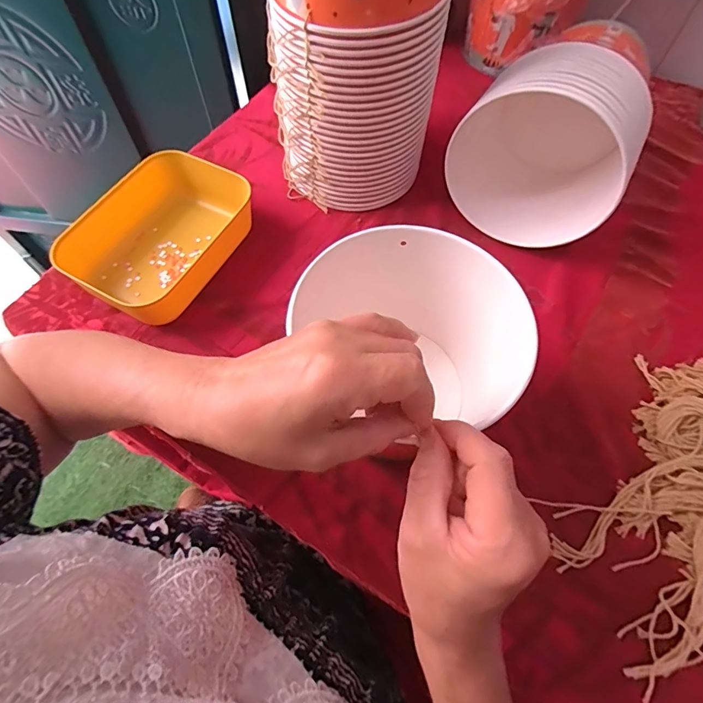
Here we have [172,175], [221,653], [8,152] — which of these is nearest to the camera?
[221,653]

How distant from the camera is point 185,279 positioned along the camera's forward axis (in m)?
0.401

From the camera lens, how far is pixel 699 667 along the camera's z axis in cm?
32.2

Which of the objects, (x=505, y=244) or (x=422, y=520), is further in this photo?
(x=505, y=244)

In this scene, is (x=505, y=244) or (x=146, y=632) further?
(x=505, y=244)

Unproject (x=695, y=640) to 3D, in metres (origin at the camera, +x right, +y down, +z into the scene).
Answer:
(0.241, 0.202, 0.326)

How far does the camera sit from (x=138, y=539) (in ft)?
0.839

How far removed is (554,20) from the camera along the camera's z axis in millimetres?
553

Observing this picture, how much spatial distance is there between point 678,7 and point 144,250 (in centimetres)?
80.1

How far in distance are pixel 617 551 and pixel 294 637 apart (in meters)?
0.257

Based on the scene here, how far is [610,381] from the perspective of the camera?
0.419 m

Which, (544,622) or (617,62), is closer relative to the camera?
(544,622)

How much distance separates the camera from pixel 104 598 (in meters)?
0.208

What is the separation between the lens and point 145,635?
8.29 inches

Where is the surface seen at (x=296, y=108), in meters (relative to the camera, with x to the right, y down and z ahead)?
(-0.057, -0.246, 0.414)

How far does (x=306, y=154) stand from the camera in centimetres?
45.8

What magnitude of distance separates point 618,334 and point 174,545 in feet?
1.439

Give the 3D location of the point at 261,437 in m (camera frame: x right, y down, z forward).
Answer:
(-0.043, 0.040, 0.203)

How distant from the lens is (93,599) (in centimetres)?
20.3

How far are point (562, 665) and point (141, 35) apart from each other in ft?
2.908

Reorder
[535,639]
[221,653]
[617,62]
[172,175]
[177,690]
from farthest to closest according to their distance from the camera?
1. [172,175]
2. [617,62]
3. [535,639]
4. [221,653]
5. [177,690]

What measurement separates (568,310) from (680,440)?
14.7 centimetres

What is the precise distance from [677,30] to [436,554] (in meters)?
0.815
